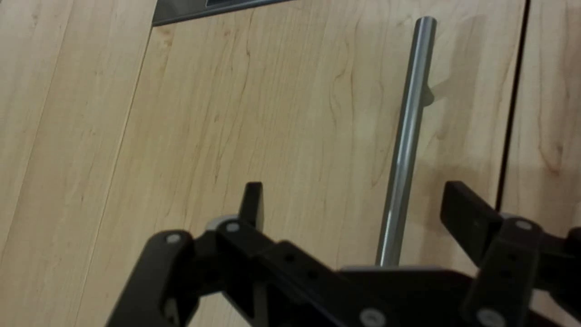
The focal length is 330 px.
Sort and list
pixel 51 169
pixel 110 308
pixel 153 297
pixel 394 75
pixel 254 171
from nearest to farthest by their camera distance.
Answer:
pixel 153 297 < pixel 394 75 < pixel 254 171 < pixel 110 308 < pixel 51 169

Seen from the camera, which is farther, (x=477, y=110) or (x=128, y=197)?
(x=128, y=197)

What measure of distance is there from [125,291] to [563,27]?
0.245 m

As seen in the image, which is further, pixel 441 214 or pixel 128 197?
pixel 128 197

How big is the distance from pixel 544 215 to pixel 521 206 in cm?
1.1

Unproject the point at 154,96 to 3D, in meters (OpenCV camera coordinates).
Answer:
(-0.159, -0.078, 0.381)

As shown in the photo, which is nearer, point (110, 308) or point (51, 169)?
point (110, 308)

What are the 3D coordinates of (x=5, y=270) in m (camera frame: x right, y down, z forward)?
(-0.433, 0.161, 0.503)

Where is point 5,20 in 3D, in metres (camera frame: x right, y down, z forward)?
(-0.659, -0.330, 0.765)

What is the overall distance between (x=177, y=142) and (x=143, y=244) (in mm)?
108

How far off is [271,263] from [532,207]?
161mm

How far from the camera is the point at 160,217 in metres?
0.331

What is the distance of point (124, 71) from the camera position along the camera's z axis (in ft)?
1.403

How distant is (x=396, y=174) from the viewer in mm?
189

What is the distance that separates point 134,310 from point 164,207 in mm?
267

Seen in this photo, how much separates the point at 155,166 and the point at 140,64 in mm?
146

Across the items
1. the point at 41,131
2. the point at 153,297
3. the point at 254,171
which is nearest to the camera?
the point at 153,297

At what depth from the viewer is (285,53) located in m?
0.287

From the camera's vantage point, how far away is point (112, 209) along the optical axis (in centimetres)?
38.0

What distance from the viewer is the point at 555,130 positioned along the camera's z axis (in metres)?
0.179

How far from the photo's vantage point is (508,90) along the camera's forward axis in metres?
0.193

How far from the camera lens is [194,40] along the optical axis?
0.361m

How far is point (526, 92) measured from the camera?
0.190 metres
